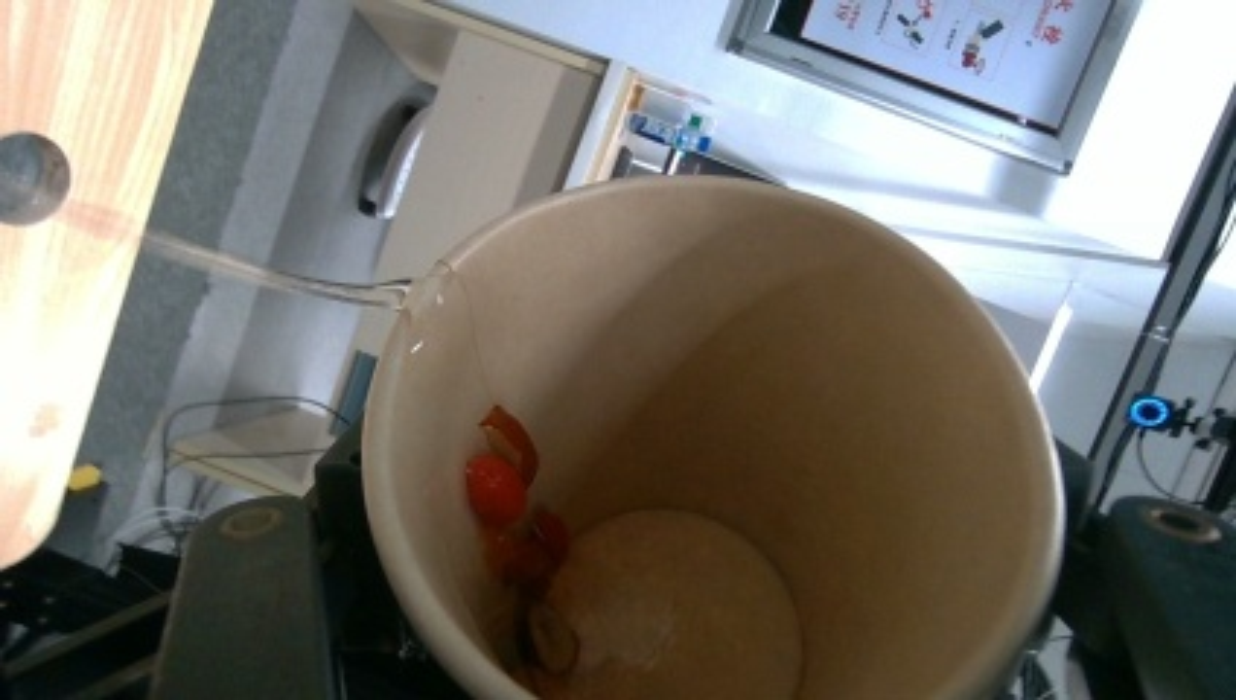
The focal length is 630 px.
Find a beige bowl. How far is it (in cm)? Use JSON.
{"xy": [756, 374], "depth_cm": 12.3}
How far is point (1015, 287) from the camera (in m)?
1.877
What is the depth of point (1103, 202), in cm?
138.6
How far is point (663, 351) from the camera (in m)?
0.125
